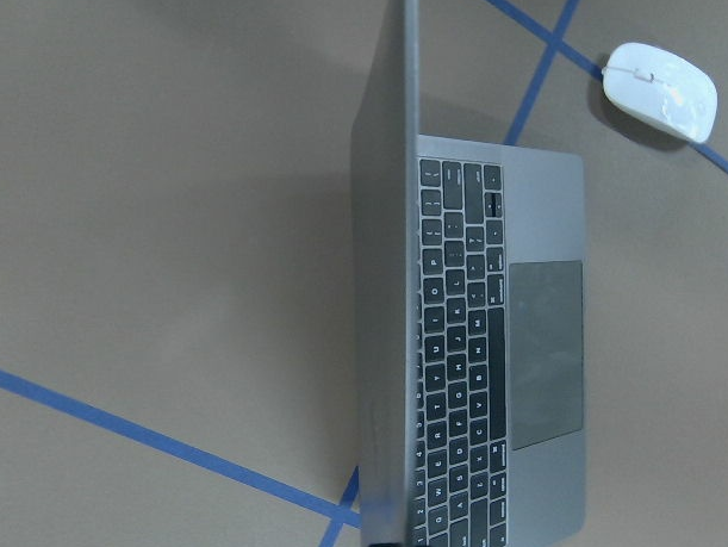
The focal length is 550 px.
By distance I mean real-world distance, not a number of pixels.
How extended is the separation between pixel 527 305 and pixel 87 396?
309 mm

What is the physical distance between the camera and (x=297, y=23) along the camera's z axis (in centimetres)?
39.0

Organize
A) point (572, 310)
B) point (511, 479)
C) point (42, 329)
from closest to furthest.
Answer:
1. point (42, 329)
2. point (511, 479)
3. point (572, 310)

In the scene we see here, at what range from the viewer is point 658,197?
1.561 ft

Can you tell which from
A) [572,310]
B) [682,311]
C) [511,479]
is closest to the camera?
[511,479]

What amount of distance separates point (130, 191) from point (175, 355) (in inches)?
4.40

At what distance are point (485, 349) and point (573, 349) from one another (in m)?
0.092

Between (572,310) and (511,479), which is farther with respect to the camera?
(572,310)

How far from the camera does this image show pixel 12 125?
341 mm

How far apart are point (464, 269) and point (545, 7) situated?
0.233 m

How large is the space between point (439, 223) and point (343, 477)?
0.638 feet

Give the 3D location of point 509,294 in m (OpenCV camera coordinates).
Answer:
(0.106, 0.016, 0.403)

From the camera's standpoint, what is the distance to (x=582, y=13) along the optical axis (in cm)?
45.6

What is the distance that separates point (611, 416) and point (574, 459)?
5.5 cm

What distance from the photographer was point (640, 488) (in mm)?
470

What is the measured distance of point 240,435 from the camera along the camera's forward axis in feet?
1.244

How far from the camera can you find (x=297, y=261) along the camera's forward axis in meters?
0.390

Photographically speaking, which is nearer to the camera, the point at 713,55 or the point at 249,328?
the point at 249,328

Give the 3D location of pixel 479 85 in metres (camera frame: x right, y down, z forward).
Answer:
(0.089, -0.146, 0.430)

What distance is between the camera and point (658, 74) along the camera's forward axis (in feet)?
1.465

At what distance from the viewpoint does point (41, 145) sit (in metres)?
0.345

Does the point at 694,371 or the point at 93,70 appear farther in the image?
the point at 694,371

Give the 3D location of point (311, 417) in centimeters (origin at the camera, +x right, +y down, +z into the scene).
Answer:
(-3.7, 10.3, 39.3)
